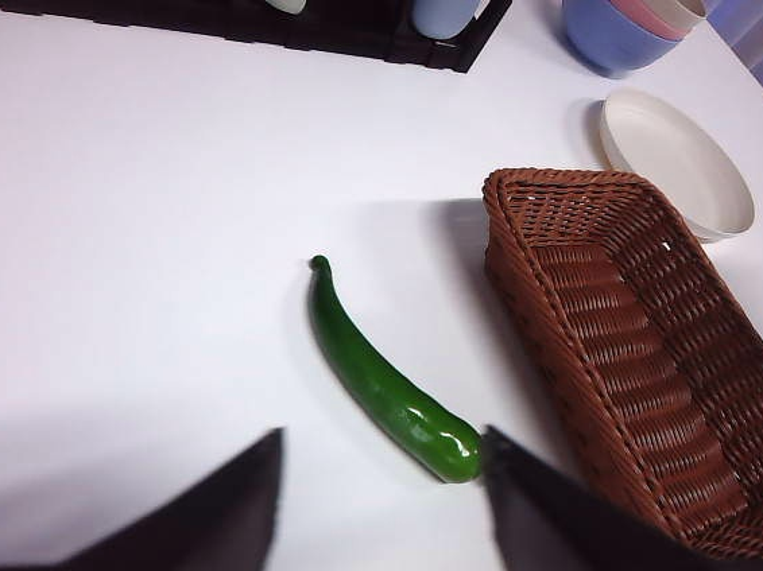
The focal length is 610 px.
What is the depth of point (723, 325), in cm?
43.4
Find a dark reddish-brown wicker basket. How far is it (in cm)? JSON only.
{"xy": [643, 365], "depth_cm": 44.6}
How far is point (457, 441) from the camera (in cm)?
32.2
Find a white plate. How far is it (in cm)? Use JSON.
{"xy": [677, 162], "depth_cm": 68.8}
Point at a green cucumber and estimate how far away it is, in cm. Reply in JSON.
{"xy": [380, 379], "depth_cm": 32.8}
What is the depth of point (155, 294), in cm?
33.7
